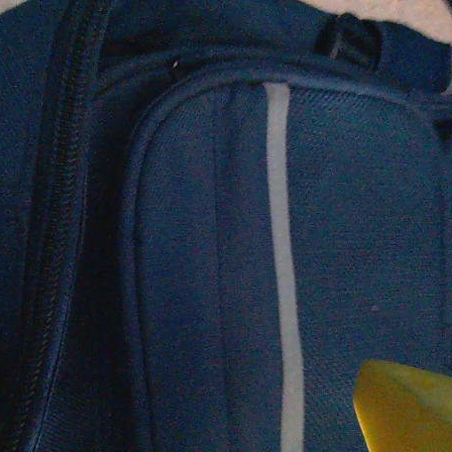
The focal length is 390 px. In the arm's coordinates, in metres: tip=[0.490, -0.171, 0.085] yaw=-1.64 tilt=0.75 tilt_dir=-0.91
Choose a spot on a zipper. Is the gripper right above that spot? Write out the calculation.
Zipper: pixel (58, 217)
Where the gripper would land: (144, 362)
Error right in the image ≈ -0.024 m
Error up in the image ≈ 0.038 m
Image right, in the arm's axes = (cos(yaw), sin(yaw)) = (cos(-1.64), sin(-1.64)) = (-0.069, -0.998)
Image up, in the arm's axes = (-sin(yaw), cos(yaw)) = (0.998, -0.069)
Move = error right × image right + error up × image up = -0.024 × (-0.069, -0.998) + 0.038 × (0.998, -0.069) = (0.040, 0.021) m
New position = tip + move = (0.490, -0.171) + (0.040, 0.021) = (0.530, -0.150) m
Length of the move = √(0.040² + 0.021²) = 0.045 m
Lined up (within 0.02 m)? 0.045 ≥ 0.02, so no
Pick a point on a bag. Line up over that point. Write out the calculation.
Bag: pixel (184, 210)
Where the gripper would land: (144, 362)
Error right in the image ≈ 0.014 m
Error up in the image ≈ 0.042 m
Image right, in the arm's axes = (cos(yaw), sin(yaw)) = (cos(-1.64), sin(-1.64)) = (-0.069, -0.998)
Image up, in the arm's axes = (-sin(yaw), cos(yaw)) = (0.998, -0.069)
Move = error right × image right + error up × image up = 0.014 × (-0.069, -0.998) + 0.042 × (0.998, -0.069) = (0.041, -0.017) m
New position = tip + move = (0.490, -0.171) + (0.041, -0.017) = (0.531, -0.188) m
Length of the move = √(0.041² + (-0.017)²) = 0.044 m
Lined up to begin with (within 0.02 m)? 0.044 ≥ 0.02, so no
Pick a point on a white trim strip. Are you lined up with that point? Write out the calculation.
White trim strip: pixel (292, 413)
Where the gripper would land: (144, 362)
Error right in the image ≈ 0.052 m
Error up in the image ≈ -0.025 m
Image right, in the arm's axes = (cos(yaw), sin(yaw)) = (cos(-1.64), sin(-1.64)) = (-0.069, -0.998)
Image up, in the arm's axes = (-sin(yaw), cos(yaw)) = (0.998, -0.069)
Move = error right × image right + error up × image up = 0.052 × (-0.069, -0.998) + (-0.025) × (0.998, -0.069) = (-0.029, -0.050) m
New position = tip + move = (0.490, -0.171) + (-0.029, -0.050) = (0.461, -0.221) m
Length of the move = √((-0.029)² + (-0.050)²) = 0.058 m
Lined up (within 0.02 m)? 0.058 ≥ 0.02, so no
